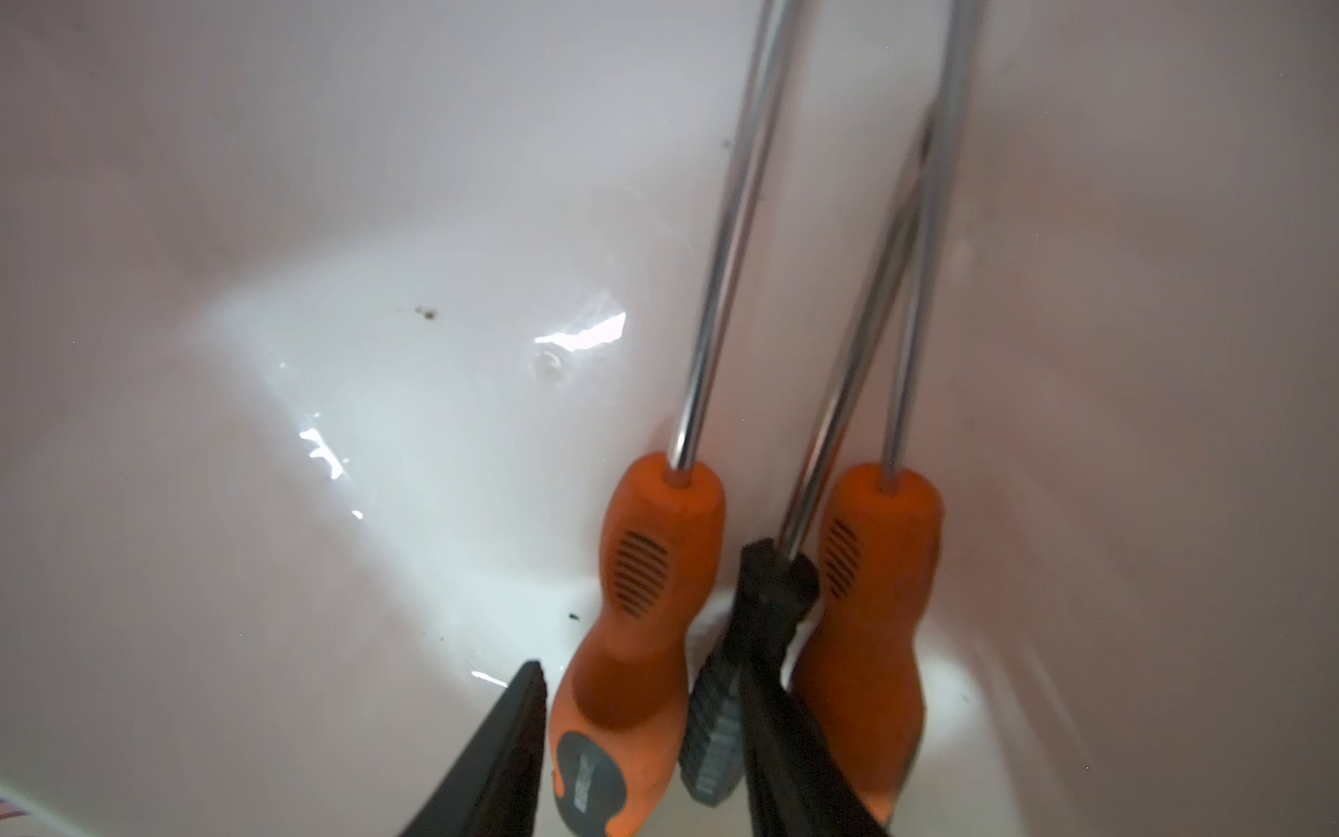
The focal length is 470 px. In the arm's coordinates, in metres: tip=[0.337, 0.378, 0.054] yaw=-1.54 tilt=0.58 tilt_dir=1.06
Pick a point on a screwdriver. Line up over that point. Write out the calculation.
Screwdriver: at (621, 702)
Where the gripper would land: (656, 685)
Offset right in the picture ≈ -0.004 m
Offset up in the picture ≈ 0.000 m
Picture right, in the arm's axes = (cos(yaw), sin(yaw)) = (cos(-1.54), sin(-1.54)) = (0.031, -1.000)
Picture up, in the arm's axes = (-sin(yaw), cos(yaw)) = (1.000, 0.031)
Move = offset right × picture right + offset up × picture up = -0.004 × (0.031, -1.000) + 0.000 × (1.000, 0.031) = (0.000, 0.004) m
Goal = tip + move = (0.337, 0.378) + (0.000, 0.004) = (0.337, 0.382) m
Distance to move = √(0.000² + 0.004²) = 0.004 m
Lined up already (within 0.02 m)? 0.004 < 0.02, so yes
